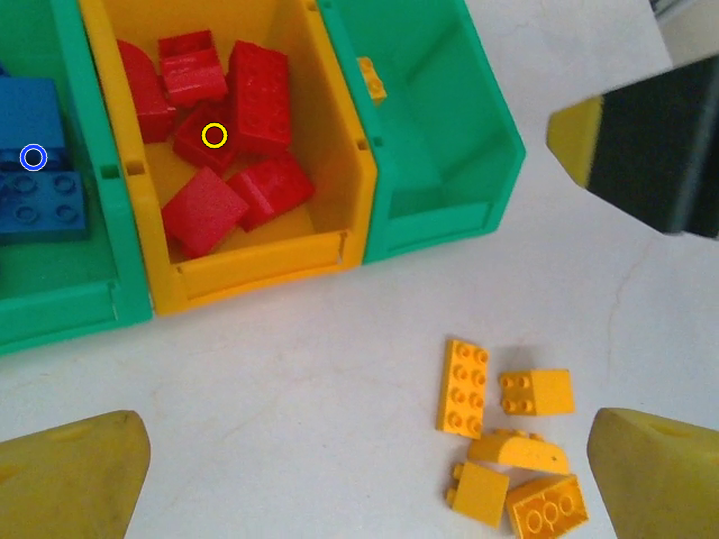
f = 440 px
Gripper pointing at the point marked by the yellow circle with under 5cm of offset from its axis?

no

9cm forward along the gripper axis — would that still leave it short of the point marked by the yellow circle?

yes

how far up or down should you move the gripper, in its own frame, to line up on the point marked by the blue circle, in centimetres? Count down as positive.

-2.9

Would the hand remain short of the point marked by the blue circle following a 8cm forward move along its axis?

yes

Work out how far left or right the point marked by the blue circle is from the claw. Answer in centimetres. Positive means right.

-16.2

